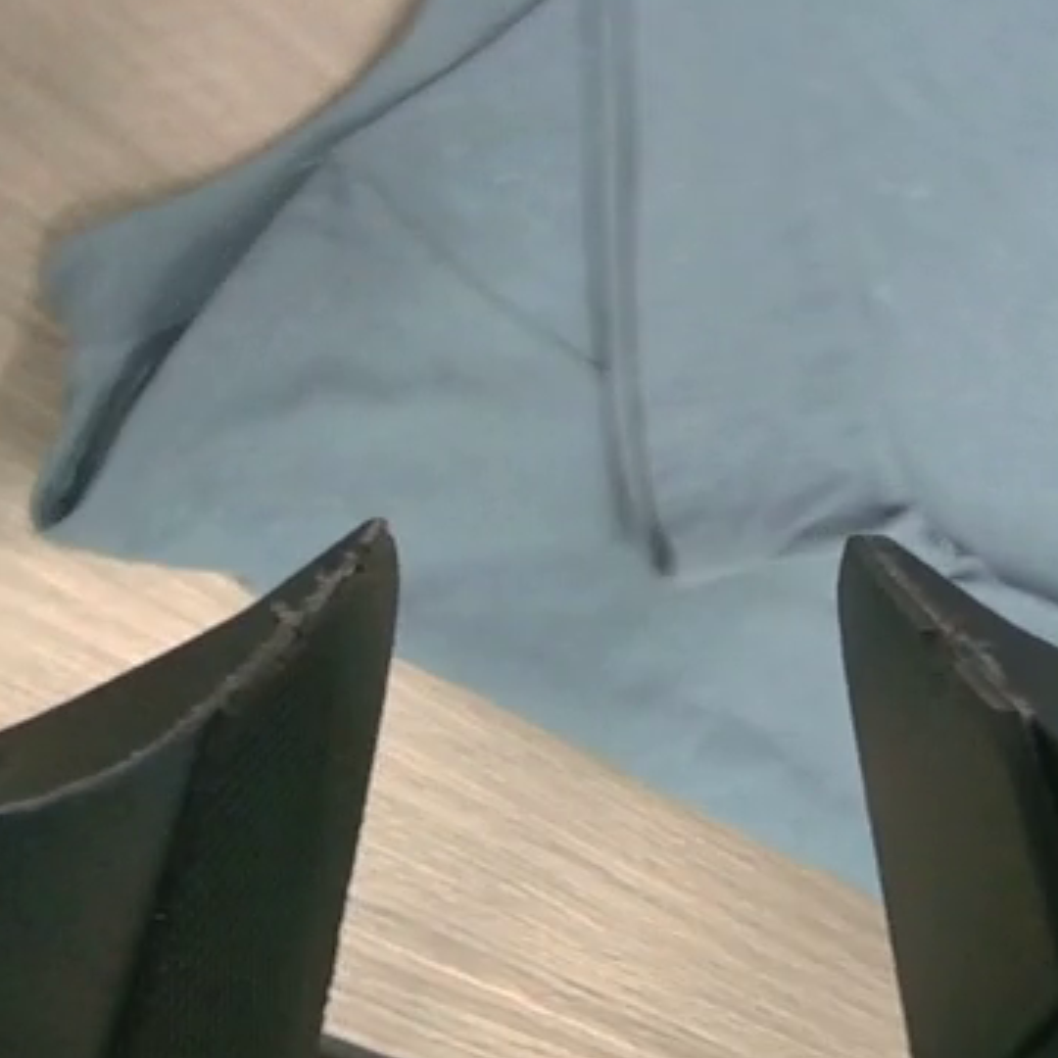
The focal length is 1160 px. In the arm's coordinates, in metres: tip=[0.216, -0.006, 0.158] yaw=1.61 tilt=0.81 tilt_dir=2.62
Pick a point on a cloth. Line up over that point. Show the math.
Cloth: at (830, 163)
Going straight down, the gripper lands at: (326, 363)
Gap right in the picture ~ 0.147 m
Gap up in the picture ~ 0.046 m
Picture right, in the arm's axes = (cos(yaw), sin(yaw)) = (cos(1.61), sin(1.61)) = (-0.039, 0.999)
Picture up, in the arm's axes = (-sin(yaw), cos(yaw)) = (-0.999, -0.039)
Move = gap right * picture right + gap up * picture up = 0.147 * (-0.039, 0.999) + 0.046 * (-0.999, -0.039) = (-0.052, 0.145) m
Goal = tip + move = (0.216, -0.006) + (-0.052, 0.145) = (0.164, 0.139) m
Distance to move = sqrt((-0.052)**2 + 0.145**2) = 0.154 m
Lined up already (within 0.02 m)? 0.154 >= 0.02, so no
